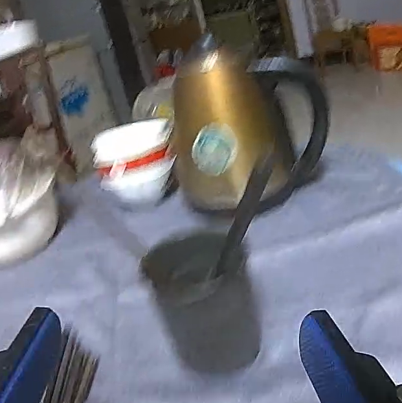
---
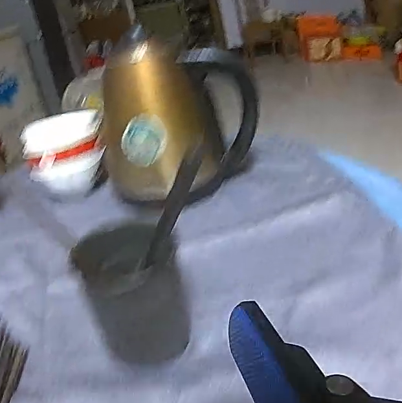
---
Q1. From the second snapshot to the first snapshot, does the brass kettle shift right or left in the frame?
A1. right

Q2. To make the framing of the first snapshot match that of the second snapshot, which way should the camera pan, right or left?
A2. right

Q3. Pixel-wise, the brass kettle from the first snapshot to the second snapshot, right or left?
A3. left

